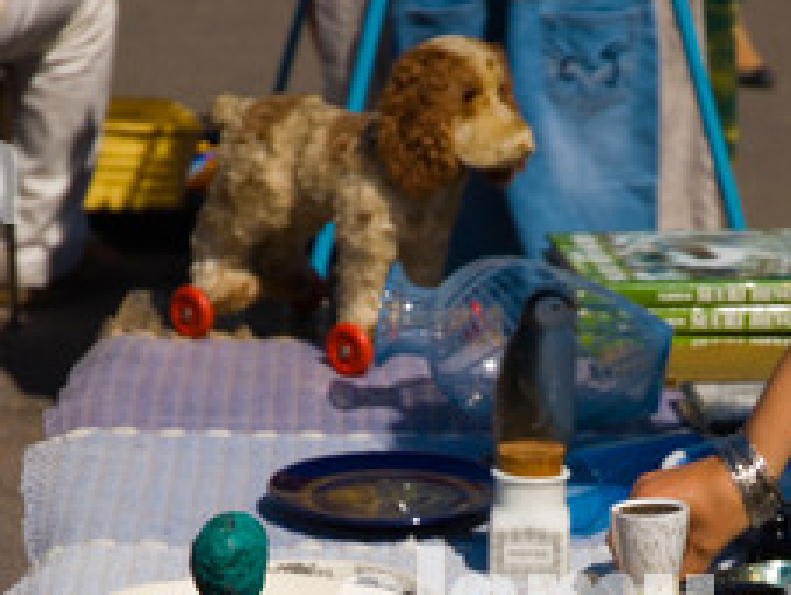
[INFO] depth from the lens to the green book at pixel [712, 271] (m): 2.87
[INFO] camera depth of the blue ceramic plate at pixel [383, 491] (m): 2.46
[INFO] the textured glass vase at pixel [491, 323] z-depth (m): 2.69
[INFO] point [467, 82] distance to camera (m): 3.02
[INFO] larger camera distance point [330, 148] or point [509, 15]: point [509, 15]
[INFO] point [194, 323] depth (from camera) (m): 2.98
